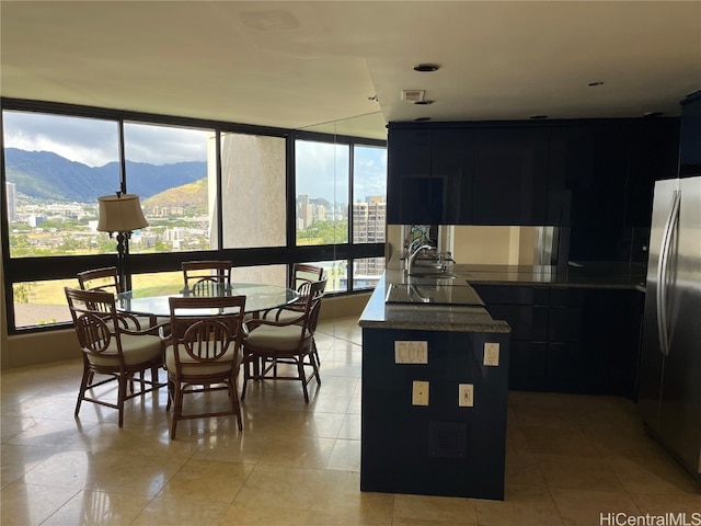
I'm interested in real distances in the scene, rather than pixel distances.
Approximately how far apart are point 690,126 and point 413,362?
2430mm

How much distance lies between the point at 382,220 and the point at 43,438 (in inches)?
134

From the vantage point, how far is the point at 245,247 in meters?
6.00

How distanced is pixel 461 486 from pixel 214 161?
4.49 metres

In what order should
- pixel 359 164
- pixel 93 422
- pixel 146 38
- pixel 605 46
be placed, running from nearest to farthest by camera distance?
pixel 605 46 < pixel 146 38 < pixel 93 422 < pixel 359 164

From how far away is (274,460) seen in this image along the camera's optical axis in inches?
115

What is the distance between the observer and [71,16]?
8.11 ft

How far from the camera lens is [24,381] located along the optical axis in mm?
4215

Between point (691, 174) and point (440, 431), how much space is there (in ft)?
7.63

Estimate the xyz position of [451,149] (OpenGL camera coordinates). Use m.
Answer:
(0.92, 1.03, -4.43)

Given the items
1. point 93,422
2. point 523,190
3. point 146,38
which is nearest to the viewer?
point 146,38

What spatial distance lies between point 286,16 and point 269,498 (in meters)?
2.34

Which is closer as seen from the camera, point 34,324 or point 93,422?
point 93,422

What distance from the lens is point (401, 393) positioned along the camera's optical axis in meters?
2.55

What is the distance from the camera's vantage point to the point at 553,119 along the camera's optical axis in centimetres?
419

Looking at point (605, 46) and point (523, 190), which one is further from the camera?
point (523, 190)

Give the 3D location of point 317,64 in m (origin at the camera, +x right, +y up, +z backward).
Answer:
(-0.22, 1.30, -3.21)

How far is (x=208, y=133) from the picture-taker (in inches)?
222

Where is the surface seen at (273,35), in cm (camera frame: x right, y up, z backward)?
(-39, 114, -246)

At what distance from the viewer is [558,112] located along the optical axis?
3.88 metres

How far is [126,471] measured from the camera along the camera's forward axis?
2.79m

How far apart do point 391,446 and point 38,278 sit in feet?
13.0

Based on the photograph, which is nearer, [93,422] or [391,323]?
[391,323]
